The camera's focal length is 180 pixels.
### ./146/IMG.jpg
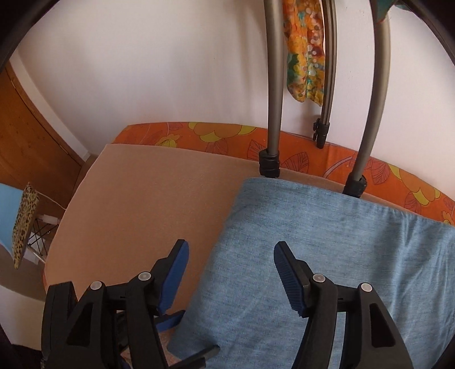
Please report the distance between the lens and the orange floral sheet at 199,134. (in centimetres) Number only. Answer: 34.4
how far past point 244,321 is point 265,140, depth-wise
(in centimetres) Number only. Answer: 15.5
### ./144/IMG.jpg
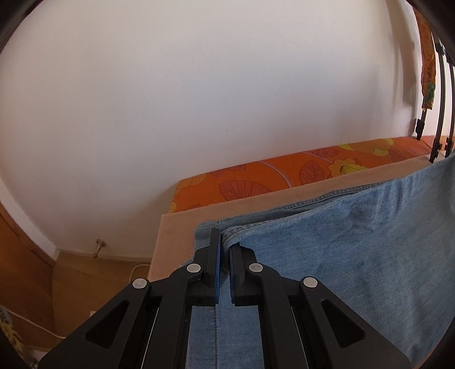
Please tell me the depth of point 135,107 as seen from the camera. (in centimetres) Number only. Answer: 23.7
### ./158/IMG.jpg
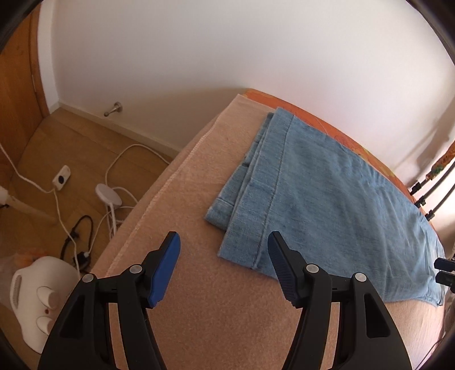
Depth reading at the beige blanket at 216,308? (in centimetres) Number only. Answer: 9.4
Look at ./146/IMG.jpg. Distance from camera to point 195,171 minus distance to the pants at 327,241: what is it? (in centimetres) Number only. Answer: 9.4
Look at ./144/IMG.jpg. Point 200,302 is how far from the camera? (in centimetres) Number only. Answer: 6.5
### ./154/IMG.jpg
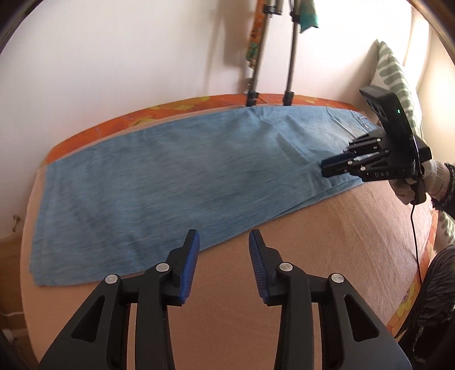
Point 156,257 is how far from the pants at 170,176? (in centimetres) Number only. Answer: 10.7
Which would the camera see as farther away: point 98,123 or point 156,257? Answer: point 98,123
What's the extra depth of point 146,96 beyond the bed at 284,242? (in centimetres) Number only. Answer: 15.0
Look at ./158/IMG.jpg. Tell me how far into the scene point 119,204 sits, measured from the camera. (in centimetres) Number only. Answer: 43.1
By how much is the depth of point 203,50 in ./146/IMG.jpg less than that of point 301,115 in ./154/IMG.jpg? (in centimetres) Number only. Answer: 17.1
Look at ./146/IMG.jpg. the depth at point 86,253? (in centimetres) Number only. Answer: 22.9
